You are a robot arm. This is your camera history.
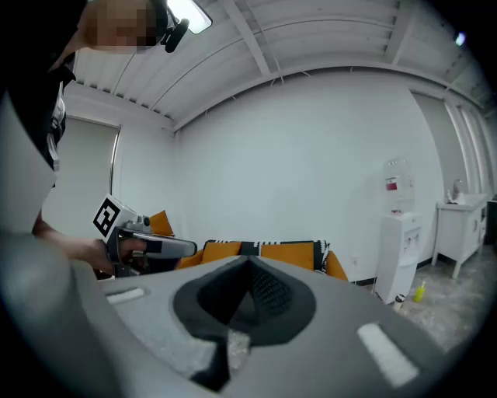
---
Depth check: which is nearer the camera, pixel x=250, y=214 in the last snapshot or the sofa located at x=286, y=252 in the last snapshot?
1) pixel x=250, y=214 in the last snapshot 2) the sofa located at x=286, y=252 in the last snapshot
2
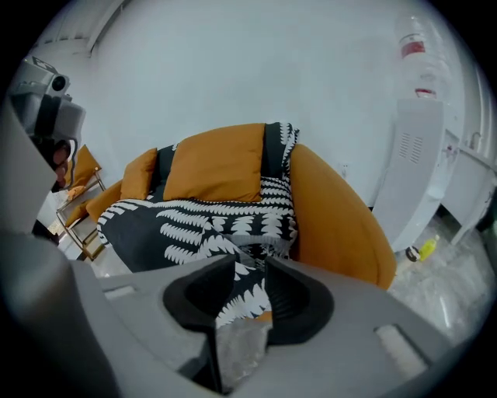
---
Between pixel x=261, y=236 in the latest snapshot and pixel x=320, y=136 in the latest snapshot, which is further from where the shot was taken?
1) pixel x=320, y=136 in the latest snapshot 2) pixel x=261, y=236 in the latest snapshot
1
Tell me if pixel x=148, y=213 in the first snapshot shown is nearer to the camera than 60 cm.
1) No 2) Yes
1
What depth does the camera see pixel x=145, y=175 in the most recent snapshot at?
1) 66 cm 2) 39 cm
1
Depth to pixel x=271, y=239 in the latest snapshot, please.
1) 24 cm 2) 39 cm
1
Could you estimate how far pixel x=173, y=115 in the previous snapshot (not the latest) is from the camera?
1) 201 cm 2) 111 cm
1
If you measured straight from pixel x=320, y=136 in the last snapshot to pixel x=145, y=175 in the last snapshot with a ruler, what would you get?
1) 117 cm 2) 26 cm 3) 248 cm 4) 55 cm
1
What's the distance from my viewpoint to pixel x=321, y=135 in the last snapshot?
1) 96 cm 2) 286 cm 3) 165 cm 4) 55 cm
4
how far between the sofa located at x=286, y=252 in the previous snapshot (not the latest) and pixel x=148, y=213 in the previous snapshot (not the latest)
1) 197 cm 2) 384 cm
1
